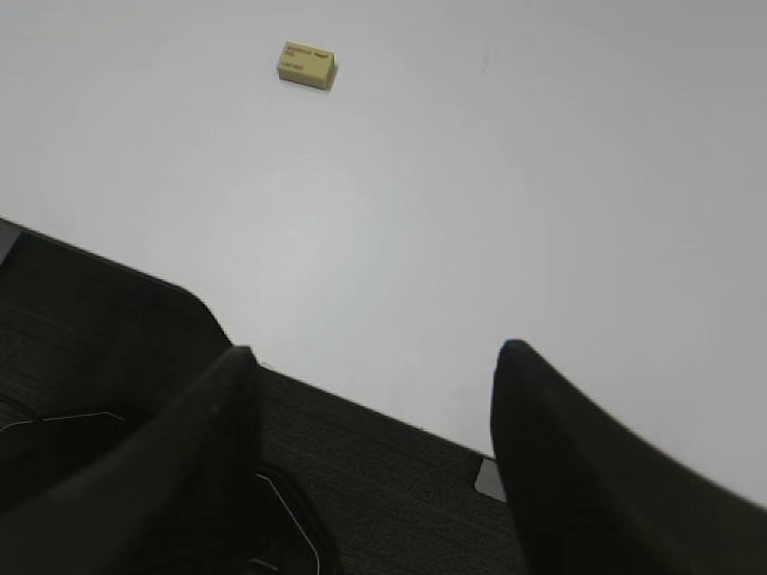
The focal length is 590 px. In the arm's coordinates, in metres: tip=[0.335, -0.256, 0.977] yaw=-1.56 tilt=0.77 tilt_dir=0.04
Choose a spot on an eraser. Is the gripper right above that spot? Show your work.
Eraser: at (305, 65)
Spot straight below the gripper: (387, 465)
Gap right in the image ~ -0.046 m
Gap up in the image ~ 0.222 m
Image right, in the arm's axes = (cos(yaw), sin(yaw)) = (cos(-1.56), sin(-1.56)) = (0.011, -1.000)
Image up, in the arm's axes = (-sin(yaw), cos(yaw)) = (1.000, 0.011)
Move = gap right * image right + gap up * image up = -0.046 * (0.011, -1.000) + 0.222 * (1.000, 0.011) = (0.221, 0.048) m
Target = tip + move = (0.335, -0.256) + (0.221, 0.048) = (0.556, -0.208) m
Distance to move = sqrt(0.221**2 + 0.048**2) = 0.226 m
Lined up (within 0.02 m)? 0.226 >= 0.02, so no
